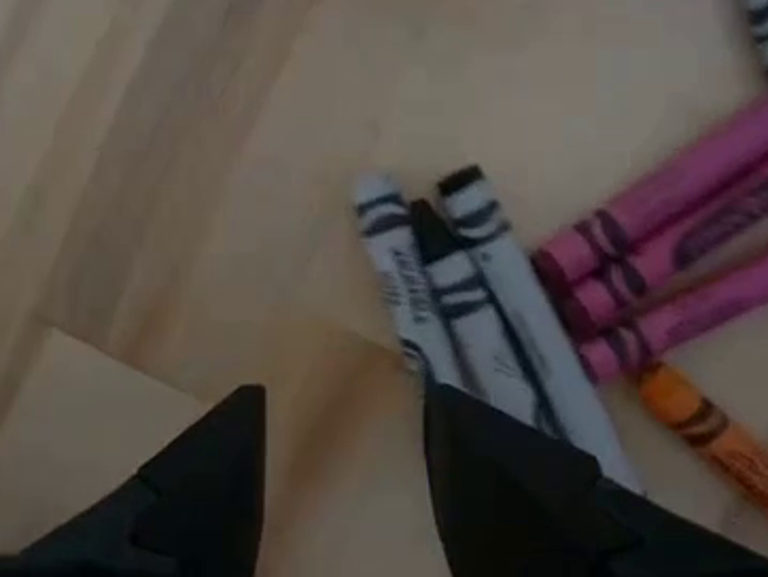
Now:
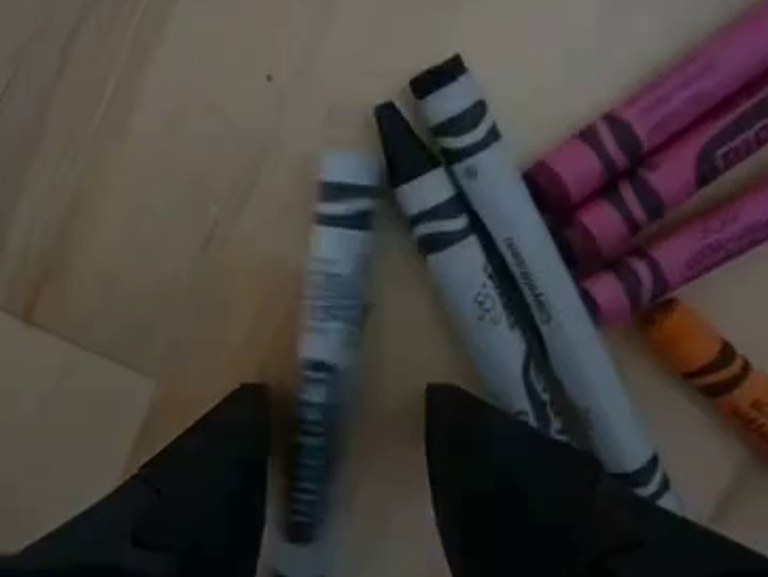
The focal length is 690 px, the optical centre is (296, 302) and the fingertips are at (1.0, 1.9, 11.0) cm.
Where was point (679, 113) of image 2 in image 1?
[658, 212]
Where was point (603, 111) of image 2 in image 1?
[594, 209]
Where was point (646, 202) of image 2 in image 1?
[631, 283]
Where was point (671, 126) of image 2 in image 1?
[651, 222]
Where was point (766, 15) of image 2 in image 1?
[729, 134]
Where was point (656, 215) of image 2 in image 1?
[640, 293]
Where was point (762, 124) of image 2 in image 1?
[729, 220]
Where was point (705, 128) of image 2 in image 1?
[680, 223]
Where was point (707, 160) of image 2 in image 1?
[683, 249]
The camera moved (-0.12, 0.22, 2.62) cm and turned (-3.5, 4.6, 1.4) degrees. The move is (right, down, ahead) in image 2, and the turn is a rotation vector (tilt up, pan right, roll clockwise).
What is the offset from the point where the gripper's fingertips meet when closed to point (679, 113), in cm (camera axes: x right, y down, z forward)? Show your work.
In image 1: (658, 212)
Lens distortion: small
With the camera's turn undone = (658, 212) rotated by (3.5, -4.6, -1.4) degrees = (591, 165)
Parallax in x = 591 − 679 = -88 px
Pixels from centre = 591 − 296 = 295 px
Depth = (focal length × move right − pixels from centre × move ahead) ÷ parallax = (690 × (-0.12) − 295 × 2.62) ÷ (-88) = (-82.8 − 772.9) ÷ (-88) = -855.7 ÷ (-88) = 9.7 cm
Right of the camera = (x − centre x) × depth ÷ focal length = (679 − 296) × 9.7 ÷ 690 = 5.4 cm
Down from the camera = (y − centre y) × depth ÷ focal length = (113 − 302) × 9.7 ÷ 690 = -2.7 cm
Offset = (right, down, depth) − fingertips = (5.4, -2.7, 9.7) − (1.0, 1.9, 11.0) = (4.4, -4.6, -1.3) cm
If I closed now, would that point be between the fingertips? no
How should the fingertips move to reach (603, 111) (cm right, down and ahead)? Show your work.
In image 1: (594, 209)
Lens distortion: small
With the camera's turn undone = (594, 209) rotated by (3.5, -4.6, -1.4) degrees = (530, 163)
Parallax in x = 530 − 603 = -73 px
Pixels from centre = 530 − 296 = 234 px
Depth = (focal length × move right − pixels from centre × move ahead) ÷ parallax = (690 × (-0.12) − 234 × 2.62) ÷ (-73) = (-82.8 − 613.08) ÷ (-73) = -695.88 ÷ (-73) = 9.5 cm
Right of the camera = (x − centre x) × depth ÷ focal length = (603 − 296) × 9.5 ÷ 690 = 4.2 cm
Down from the camera = (y − centre y) × depth ÷ focal length = (111 − 302) × 9.5 ÷ 690 = -2.6 cm
Offset = (right, down, depth) − fingertips = (4.2, -2.6, 9.5) − (1.0, 1.9, 11.0) = (3.2, -4.5, -1.5) cm
If I closed now, would that point be between the fingertips? no
